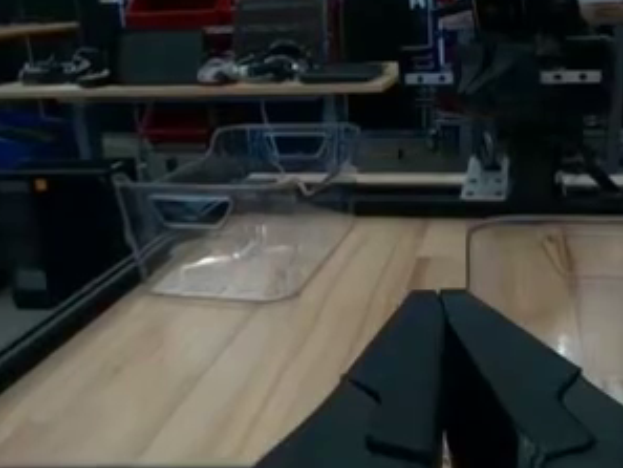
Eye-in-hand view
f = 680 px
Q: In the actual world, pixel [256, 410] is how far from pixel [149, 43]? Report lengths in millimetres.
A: 2681 millimetres
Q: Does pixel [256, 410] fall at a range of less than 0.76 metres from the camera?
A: yep
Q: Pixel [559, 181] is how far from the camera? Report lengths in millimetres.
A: 723 millimetres
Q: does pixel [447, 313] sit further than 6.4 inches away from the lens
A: nope
